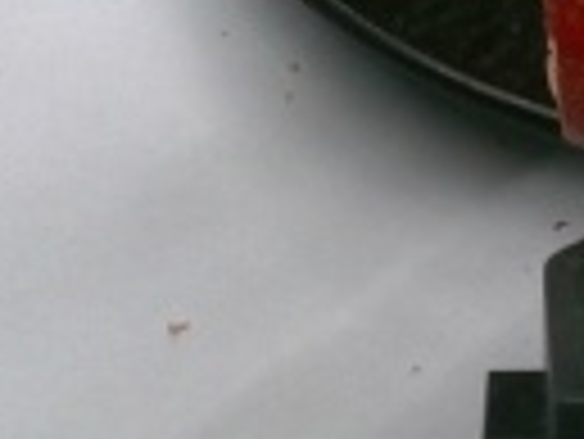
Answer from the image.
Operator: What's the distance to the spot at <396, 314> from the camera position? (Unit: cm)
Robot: 14.2 centimetres or so.
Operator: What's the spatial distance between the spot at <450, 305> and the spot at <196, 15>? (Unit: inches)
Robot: They're about 2.8 inches apart.
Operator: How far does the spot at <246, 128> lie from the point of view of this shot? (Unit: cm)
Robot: That's 16.5 centimetres.
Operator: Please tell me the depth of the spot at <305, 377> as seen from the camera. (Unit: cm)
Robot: The camera is 13.9 centimetres from the spot at <305, 377>.
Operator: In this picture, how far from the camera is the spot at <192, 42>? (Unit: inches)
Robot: It's roughly 7.0 inches from the lens.
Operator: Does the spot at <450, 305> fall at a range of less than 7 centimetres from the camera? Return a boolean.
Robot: False
